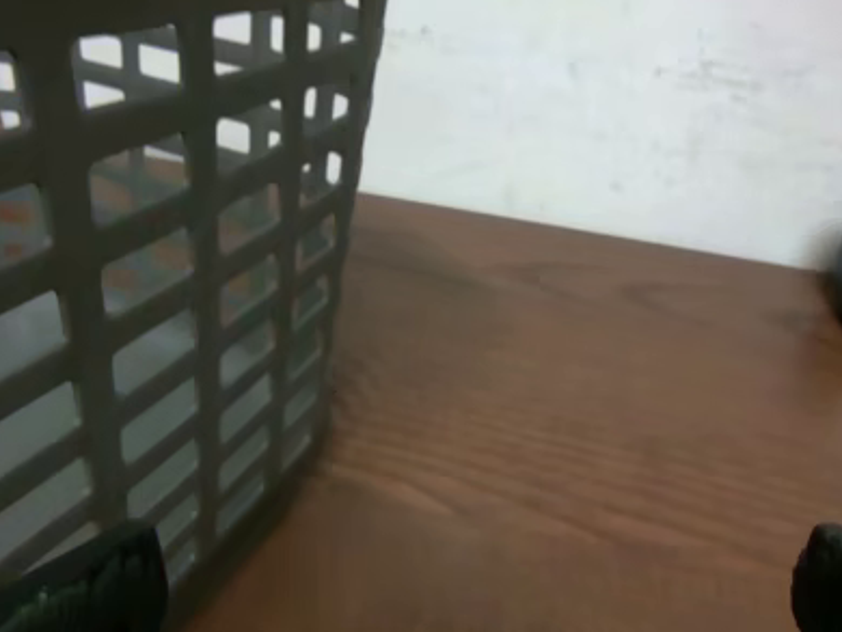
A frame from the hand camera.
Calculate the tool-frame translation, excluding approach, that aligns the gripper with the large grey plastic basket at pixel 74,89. In the gripper frame, pointing the fingers straight at the large grey plastic basket at pixel 74,89 calls for a shift of 0.068 meters to the left and 0.054 meters up.
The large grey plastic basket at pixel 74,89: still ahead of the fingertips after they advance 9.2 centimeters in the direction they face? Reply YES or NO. NO
